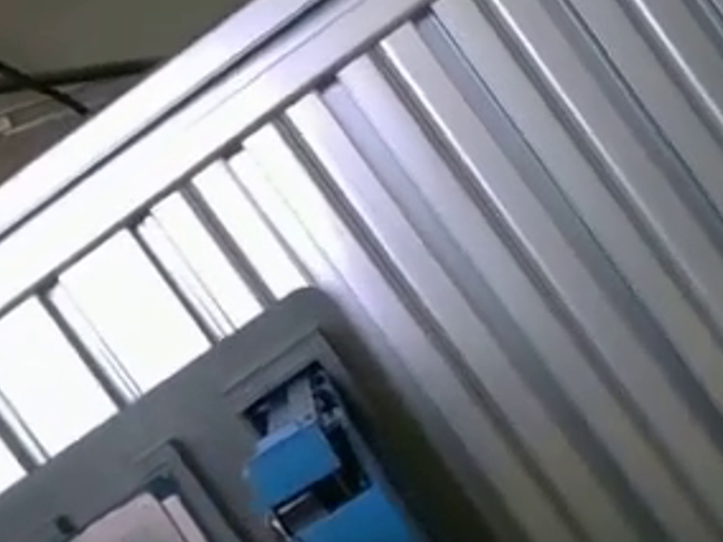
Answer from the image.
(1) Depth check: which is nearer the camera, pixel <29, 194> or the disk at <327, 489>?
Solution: The disk at <327, 489> is the nearer one.
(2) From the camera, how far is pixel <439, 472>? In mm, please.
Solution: About 349 millimeters.
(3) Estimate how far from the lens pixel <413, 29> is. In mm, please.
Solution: Estimated at 349 millimeters.
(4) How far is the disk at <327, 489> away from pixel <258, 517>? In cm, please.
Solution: The distance is about 14.9 centimeters.
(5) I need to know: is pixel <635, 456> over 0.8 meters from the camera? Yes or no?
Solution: no
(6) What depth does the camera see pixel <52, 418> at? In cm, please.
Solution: About 33.7 centimeters.
